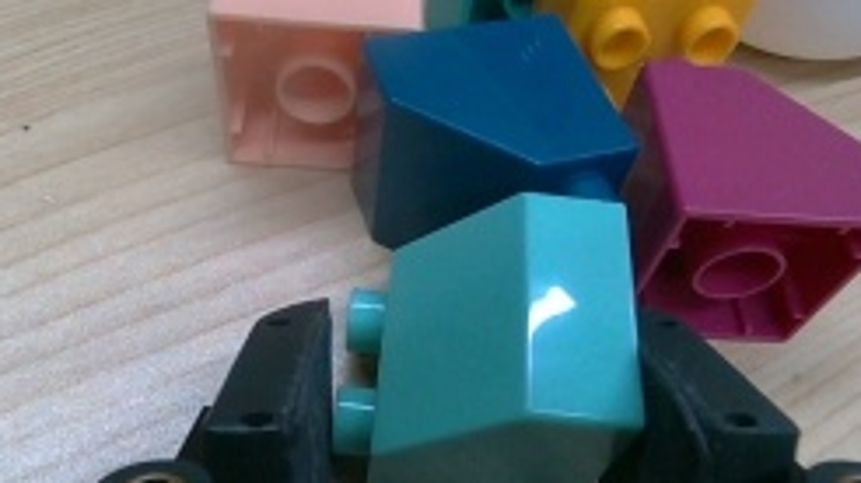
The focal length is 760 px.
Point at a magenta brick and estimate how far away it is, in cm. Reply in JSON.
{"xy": [757, 194], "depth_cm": 10.0}
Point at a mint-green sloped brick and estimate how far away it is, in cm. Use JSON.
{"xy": [512, 351], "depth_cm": 7.6}
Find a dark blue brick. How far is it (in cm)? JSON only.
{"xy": [488, 120], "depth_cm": 10.3}
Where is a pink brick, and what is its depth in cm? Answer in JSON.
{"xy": [313, 50], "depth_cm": 11.4}
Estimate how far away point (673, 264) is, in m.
0.118
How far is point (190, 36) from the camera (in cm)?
15.2
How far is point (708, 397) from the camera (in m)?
0.071
